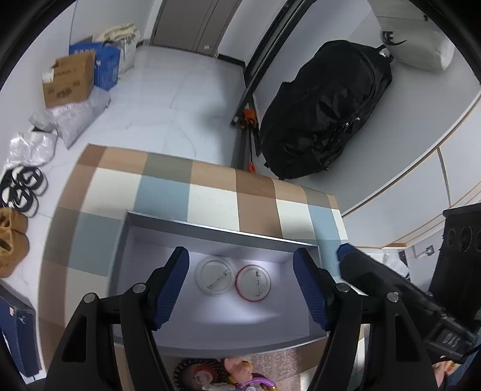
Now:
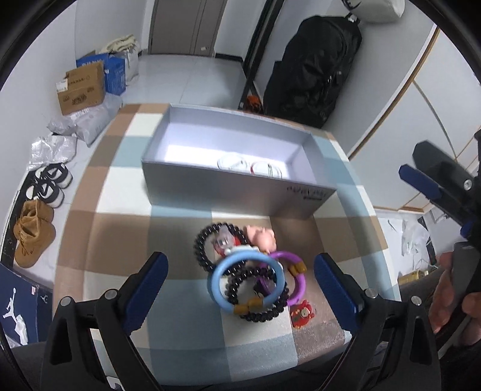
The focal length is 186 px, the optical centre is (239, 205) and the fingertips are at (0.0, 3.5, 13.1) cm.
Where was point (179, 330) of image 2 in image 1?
out of view
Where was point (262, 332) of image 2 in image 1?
out of view
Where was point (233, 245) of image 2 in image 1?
[209, 384]
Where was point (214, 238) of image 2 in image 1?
[192, 373]
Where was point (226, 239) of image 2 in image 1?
[202, 377]
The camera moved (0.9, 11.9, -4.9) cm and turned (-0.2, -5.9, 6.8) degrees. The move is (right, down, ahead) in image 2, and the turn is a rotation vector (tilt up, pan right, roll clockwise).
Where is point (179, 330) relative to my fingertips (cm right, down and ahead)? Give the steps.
Same point in image 1: out of view, so can't triangulate
Estimated depth ~ 11.5 cm
Right of the camera ~ -4.7 cm
Down from the camera ~ 9.8 cm
From the fingertips = (right, down, depth) - fingertips = (-4.7, 9.8, 11.5) - (0.0, 3.5, 13.1) = (-4.7, 6.3, -1.6) cm
Between the fingers? no
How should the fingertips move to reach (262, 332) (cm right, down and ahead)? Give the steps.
Same point in image 1: out of view, so can't triangulate
Estimated depth ~ 13.0 cm
Right of the camera ~ 1.9 cm
Down from the camera ~ 10.8 cm
From the fingertips = (right, down, depth) - fingertips = (1.9, 10.8, 13.0) - (0.0, 3.5, 13.1) = (1.9, 7.3, -0.1) cm
Between the fingers? no
